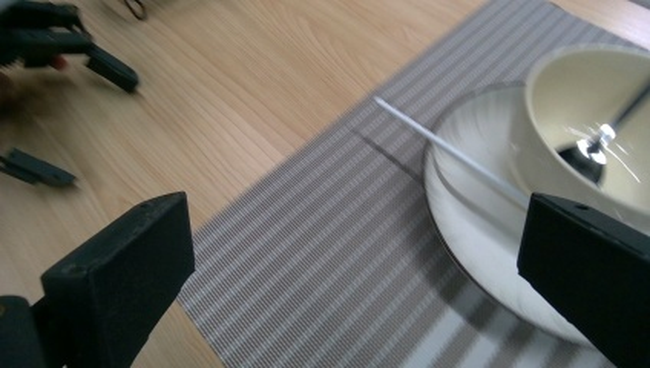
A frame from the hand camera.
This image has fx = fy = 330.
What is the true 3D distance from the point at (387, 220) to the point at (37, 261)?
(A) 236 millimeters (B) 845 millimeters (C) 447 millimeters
(A)
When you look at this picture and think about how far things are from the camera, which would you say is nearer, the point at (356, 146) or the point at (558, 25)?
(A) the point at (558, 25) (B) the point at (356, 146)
(B)
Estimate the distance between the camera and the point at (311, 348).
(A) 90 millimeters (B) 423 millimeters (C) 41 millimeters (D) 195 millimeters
(D)
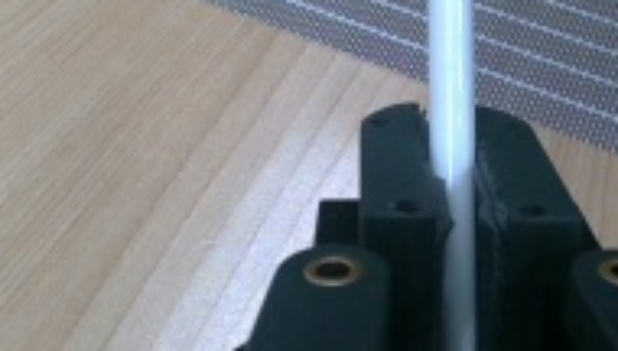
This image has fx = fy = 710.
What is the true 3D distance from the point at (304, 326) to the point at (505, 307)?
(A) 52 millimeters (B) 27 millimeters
(B)
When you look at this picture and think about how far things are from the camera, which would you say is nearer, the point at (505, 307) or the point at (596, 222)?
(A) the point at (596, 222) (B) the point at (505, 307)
(B)
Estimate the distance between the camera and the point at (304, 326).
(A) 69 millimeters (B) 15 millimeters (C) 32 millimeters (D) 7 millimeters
(A)
